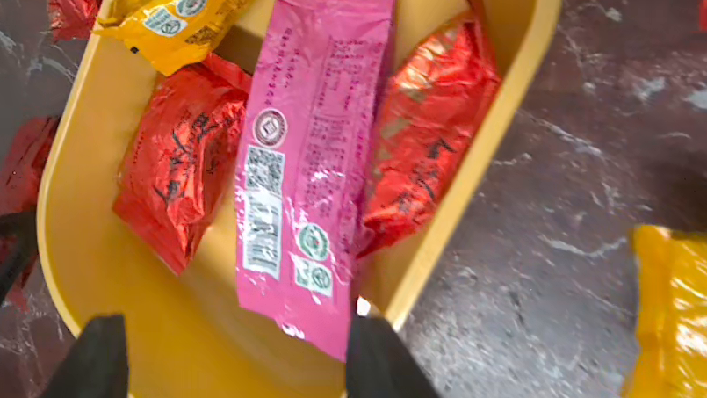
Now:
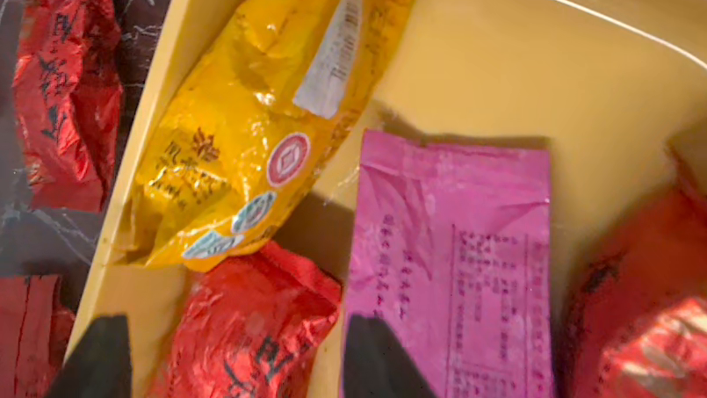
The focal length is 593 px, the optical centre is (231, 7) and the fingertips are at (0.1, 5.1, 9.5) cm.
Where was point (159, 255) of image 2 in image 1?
[128, 22]
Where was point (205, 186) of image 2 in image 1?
out of view
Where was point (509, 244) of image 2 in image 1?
[362, 45]
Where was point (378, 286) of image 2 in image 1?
[274, 69]
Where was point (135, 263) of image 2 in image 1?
[113, 26]
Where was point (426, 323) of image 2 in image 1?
[301, 91]
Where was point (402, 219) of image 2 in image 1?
[297, 31]
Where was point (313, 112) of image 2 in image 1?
out of view
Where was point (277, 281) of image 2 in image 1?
[214, 81]
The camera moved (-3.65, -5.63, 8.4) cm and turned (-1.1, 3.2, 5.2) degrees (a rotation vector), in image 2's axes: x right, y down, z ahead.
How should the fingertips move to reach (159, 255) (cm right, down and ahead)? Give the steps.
In image 1: (128, 22)
Lens distortion: small
Without the rotation = (128, 22) rotated by (1.1, -3.2, -5.2) degrees = (95, 22)
Shift in y = 22 - 255 = -233 px
Pixels from centre = 22 - 7 = 15 px
Depth = (focal length * move down - pixels from centre * move ahead) / shift = (593 * (-5.63) - 15 * 8.4) / (-233) = (-3338.59 - 126) / (-233) = -3464.59 / (-233) = 14.9 cm
Right of the camera ≈ -1.8 cm
Down from the camera ≈ 5.8 cm
From the fingertips = (right, down, depth) - fingertips = (-1.8, 5.8, 14.9) - (0.1, 5.1, 9.5) = (-1.9, 0.7, 5.4) cm
Between the fingers? no
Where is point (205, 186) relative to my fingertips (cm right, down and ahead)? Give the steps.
In image 1: out of view, so can't triangulate
Estimated depth ≈ 15.9 cm
Right of the camera ≈ -0.7 cm
Down from the camera ≈ 4.5 cm
From the fingertips = (right, down, depth) - fingertips = (-0.7, 4.5, 15.9) - (0.1, 5.1, 9.5) = (-0.8, -0.6, 6.4) cm
Between the fingers? no
